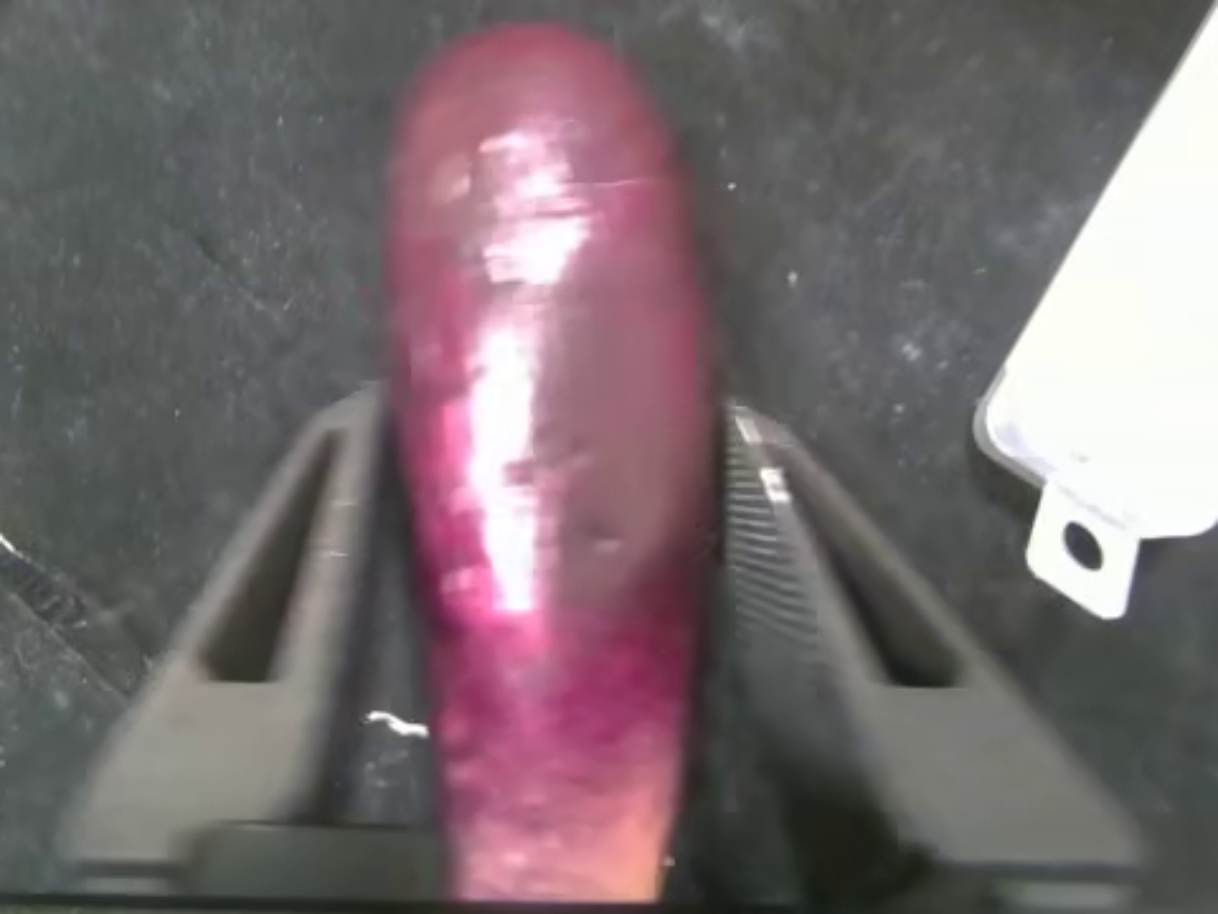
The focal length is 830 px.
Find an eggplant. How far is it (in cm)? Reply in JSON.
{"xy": [551, 316], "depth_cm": 9.6}
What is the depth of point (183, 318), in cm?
13.5
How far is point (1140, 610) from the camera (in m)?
0.136
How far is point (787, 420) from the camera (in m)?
0.137
